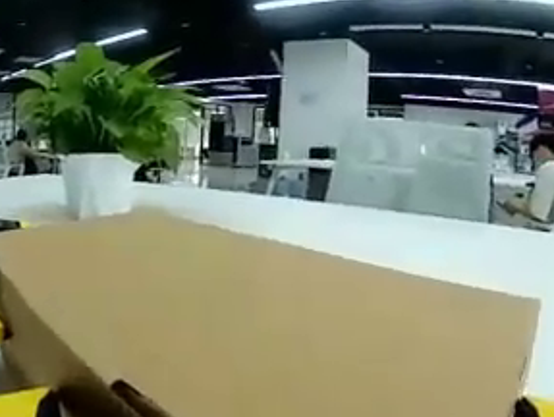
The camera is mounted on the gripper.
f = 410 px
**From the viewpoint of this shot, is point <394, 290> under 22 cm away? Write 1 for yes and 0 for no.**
1

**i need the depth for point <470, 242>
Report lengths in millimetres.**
677

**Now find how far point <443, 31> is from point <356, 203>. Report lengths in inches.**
174.1

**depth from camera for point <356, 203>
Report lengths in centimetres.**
110.3

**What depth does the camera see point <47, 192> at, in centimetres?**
105.4

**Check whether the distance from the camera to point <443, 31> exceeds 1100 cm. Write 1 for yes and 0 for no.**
0

